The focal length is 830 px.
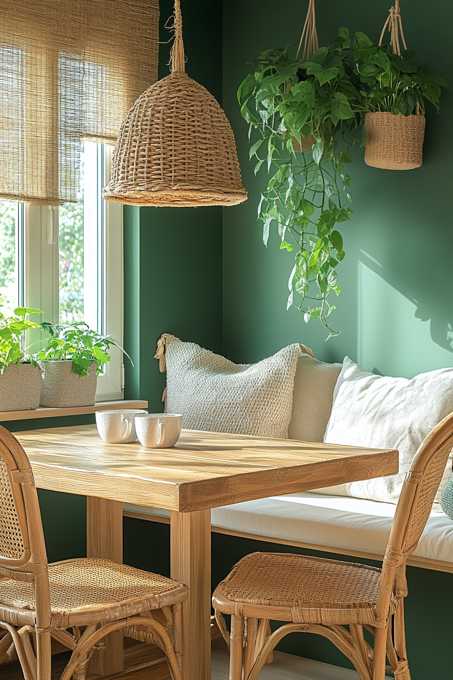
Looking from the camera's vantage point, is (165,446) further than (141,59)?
No

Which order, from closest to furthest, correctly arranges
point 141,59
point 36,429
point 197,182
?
point 197,182, point 36,429, point 141,59

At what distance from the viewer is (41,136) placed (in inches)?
124

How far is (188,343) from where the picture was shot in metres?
3.54

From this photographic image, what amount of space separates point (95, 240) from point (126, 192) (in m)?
1.27

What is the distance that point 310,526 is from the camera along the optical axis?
2.60 meters

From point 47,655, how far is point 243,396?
1.59m

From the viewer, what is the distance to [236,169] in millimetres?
2275

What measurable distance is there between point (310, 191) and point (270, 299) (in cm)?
50

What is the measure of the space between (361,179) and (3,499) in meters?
2.08

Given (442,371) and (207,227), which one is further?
(207,227)

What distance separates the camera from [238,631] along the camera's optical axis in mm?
1937

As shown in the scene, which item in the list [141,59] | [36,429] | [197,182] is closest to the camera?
[197,182]

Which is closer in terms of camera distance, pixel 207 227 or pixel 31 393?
pixel 31 393

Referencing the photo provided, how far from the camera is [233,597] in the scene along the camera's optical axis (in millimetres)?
1949

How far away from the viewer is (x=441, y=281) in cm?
308

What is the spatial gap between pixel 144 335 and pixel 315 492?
1.01 metres

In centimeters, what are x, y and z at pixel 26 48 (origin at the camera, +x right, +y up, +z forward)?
(-75, 109, 310)

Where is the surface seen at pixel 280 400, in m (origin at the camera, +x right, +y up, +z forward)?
(0.21, -0.23, 3.21)

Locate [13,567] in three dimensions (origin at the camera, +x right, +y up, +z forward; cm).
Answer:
(-46, -49, 178)

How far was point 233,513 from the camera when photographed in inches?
110

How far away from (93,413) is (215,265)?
0.97m

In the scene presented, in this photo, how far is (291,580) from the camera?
2.05 metres
